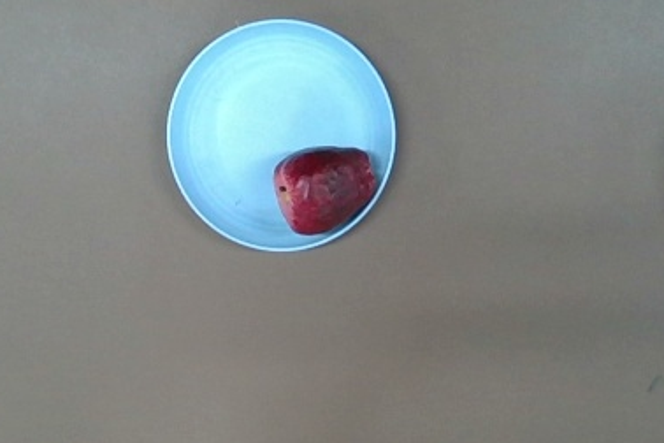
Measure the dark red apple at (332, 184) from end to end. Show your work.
Physical size ≈ 8.4 cm
Edges: (280, 202), (374, 171)
Size in the image = √((374 − 280)² + (202 − 171)²) = 99 px
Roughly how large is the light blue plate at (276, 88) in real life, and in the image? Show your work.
Physical size ≈ 19.7 cm
Edges: (281, 20), (281, 250)
Size in the image = 250 − 20 = 230 px
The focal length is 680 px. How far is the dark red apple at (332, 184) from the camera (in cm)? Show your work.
Depth = focal length × physical size ÷ size in the image = 680 × 8.4 ÷ 99 = 57.7 cm
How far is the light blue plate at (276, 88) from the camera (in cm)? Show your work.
Depth = focal length × physical size ÷ size in the image = 680 × 19.7 ÷ 230 = 58.2 cm
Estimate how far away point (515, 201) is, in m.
0.612
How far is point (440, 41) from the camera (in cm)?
58.7
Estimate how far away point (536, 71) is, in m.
0.589
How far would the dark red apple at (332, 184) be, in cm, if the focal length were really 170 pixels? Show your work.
Depth = focal length × physical size ÷ size in the image = 170 × 8.4 ÷ 99 = 14.4 cm
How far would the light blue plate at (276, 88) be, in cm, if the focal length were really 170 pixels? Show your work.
Depth = focal length × physical size ÷ size in the image = 170 × 19.7 ÷ 230 = 14.6 cm
